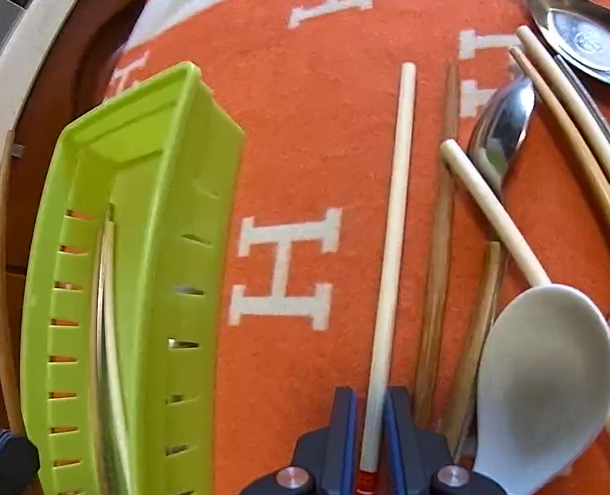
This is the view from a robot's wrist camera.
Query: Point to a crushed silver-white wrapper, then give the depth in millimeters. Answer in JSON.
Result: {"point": null, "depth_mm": null}
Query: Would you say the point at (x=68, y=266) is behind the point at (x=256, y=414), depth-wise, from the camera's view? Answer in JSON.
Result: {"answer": true}
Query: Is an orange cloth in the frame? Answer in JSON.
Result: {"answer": true}
